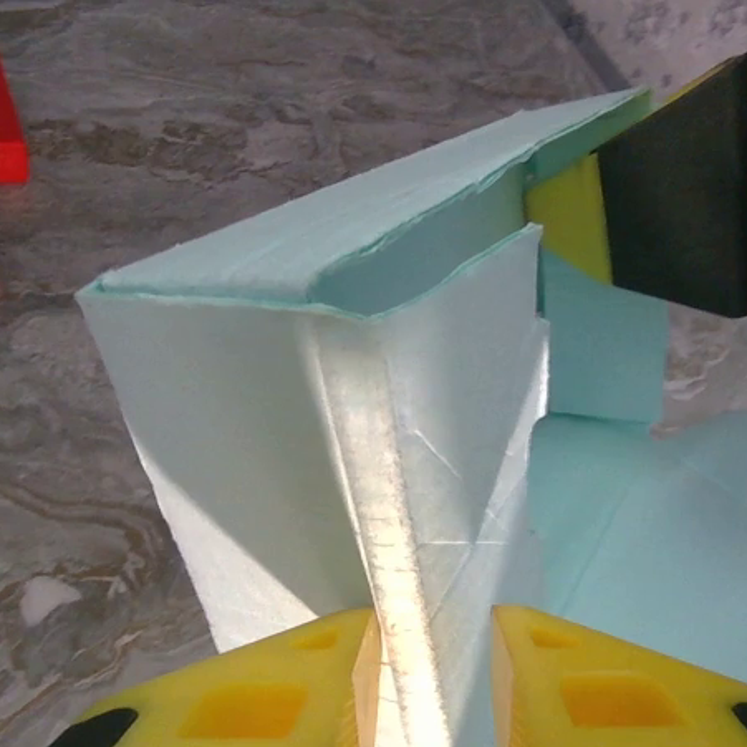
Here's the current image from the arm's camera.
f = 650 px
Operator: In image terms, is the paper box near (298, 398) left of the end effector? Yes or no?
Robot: Yes
